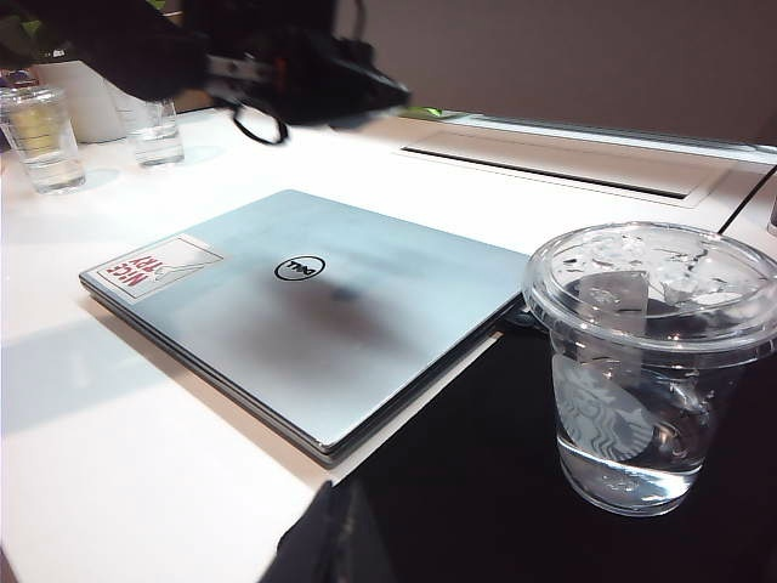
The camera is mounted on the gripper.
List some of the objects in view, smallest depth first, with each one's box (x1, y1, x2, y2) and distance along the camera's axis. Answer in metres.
clear plastic cup: [523, 222, 777, 516], 0.195 m
black mat: [341, 332, 777, 583], 0.259 m
silver laptop: [80, 191, 528, 465], 0.378 m
clear plastic cup: [0, 85, 85, 193], 0.673 m

